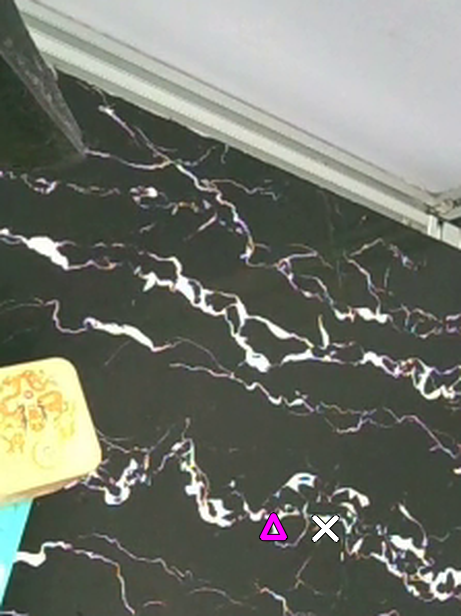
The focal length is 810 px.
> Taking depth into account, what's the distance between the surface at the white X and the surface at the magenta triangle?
47 millimetres or so.
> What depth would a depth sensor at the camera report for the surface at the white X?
Depth: 560 millimetres.
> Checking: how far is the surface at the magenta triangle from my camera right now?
Its depth is about 533 millimetres.
